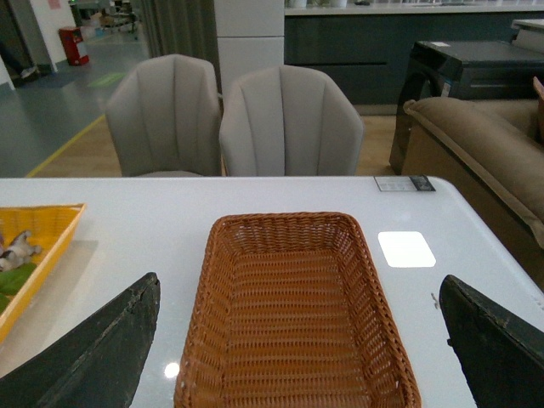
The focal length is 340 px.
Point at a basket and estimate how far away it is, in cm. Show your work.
Position in the image: (291, 327)
Edge pixels: (193, 310), (389, 309)
Size in pixels = √((389 − 193)² + (310 − 309)²) = 196 px
Real size ≈ 24.4 cm
Depth = focal length × real size / size in pixels = 340 × 24.4 / 196 = 42.3 cm
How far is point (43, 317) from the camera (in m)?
0.50
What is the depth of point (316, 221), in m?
0.58
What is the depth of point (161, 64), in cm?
133.4
